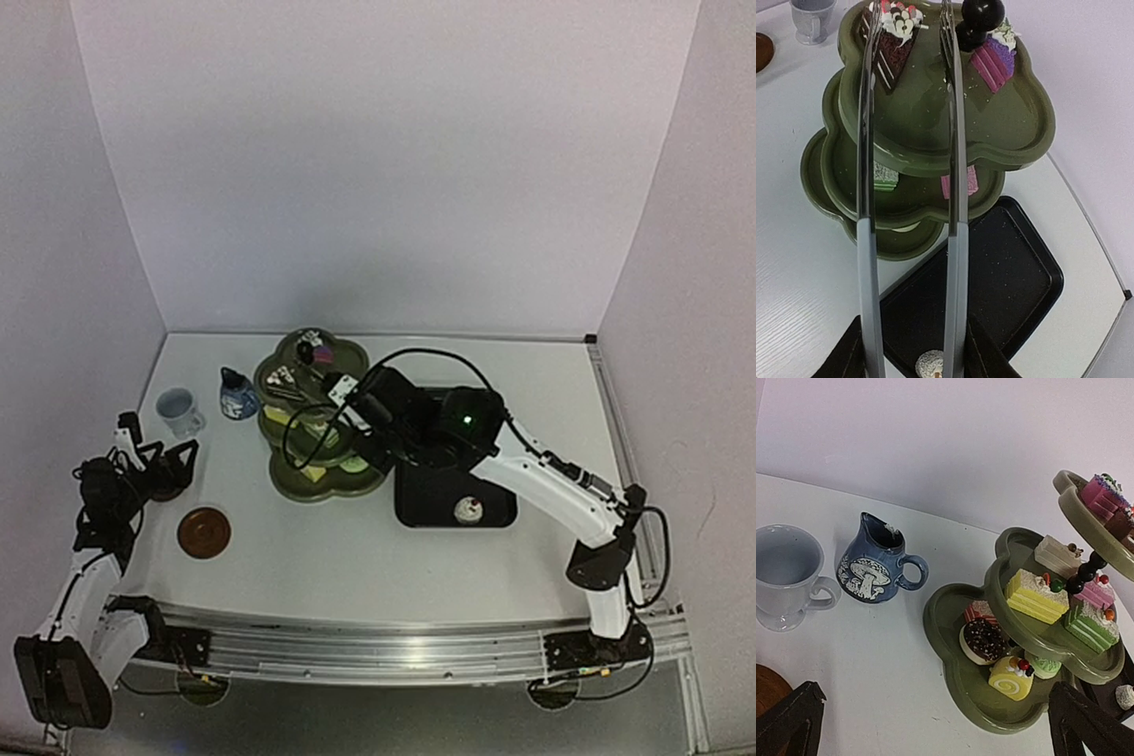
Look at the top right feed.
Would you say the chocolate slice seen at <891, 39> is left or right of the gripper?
left

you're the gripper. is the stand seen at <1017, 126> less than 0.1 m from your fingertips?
no

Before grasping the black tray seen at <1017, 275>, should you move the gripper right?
yes

